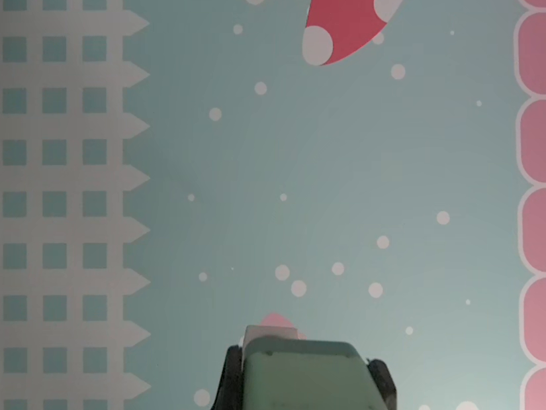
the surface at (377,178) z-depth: 55.3 cm
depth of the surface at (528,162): 55.1 cm
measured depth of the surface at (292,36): 56.0 cm
